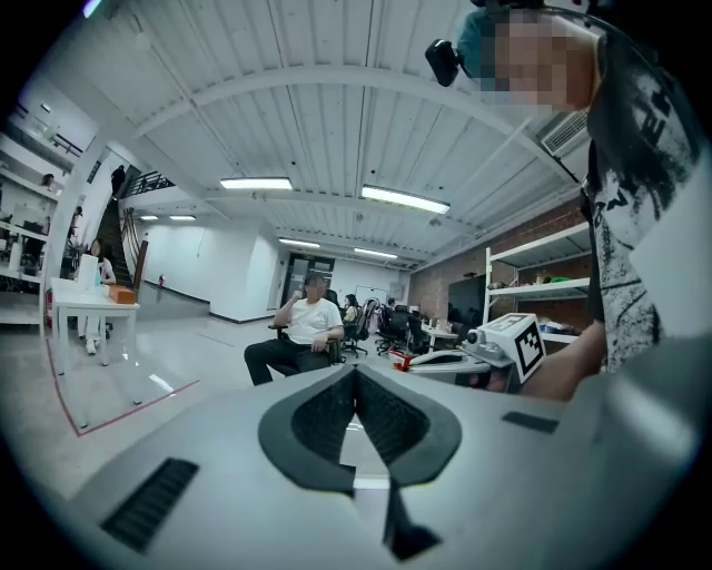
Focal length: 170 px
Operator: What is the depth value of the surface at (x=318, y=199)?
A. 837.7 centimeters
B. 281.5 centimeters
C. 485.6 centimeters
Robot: B.
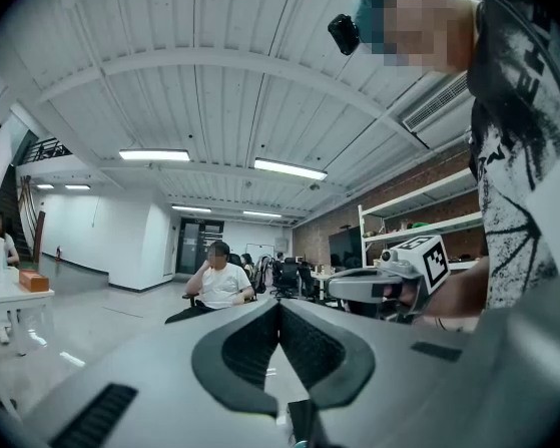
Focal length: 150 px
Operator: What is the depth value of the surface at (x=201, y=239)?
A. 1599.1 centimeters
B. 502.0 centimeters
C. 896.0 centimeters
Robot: B.
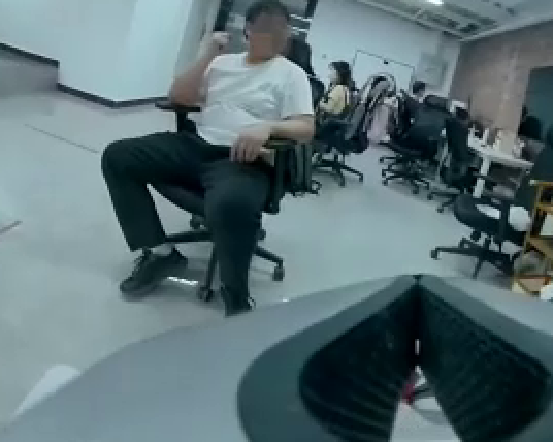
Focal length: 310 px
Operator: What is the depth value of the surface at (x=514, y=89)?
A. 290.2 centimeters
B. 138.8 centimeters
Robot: A.
